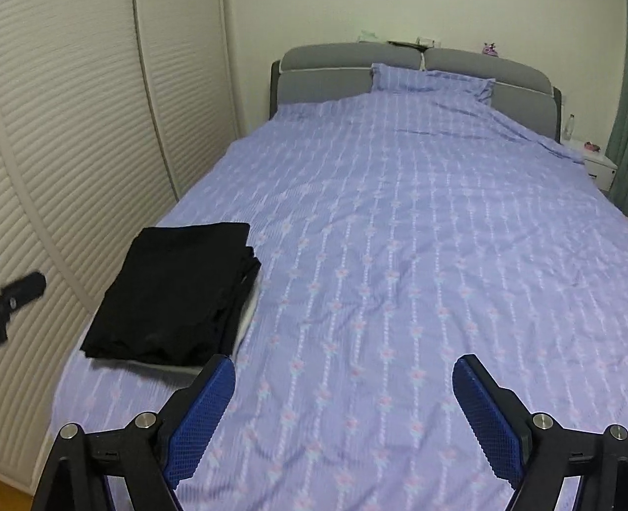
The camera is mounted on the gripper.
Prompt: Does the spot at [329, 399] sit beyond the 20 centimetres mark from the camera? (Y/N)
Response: Y.

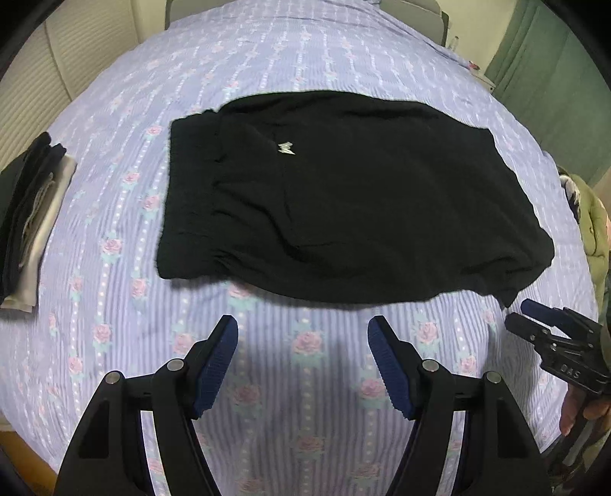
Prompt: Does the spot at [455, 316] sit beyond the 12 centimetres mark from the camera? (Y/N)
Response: Y.

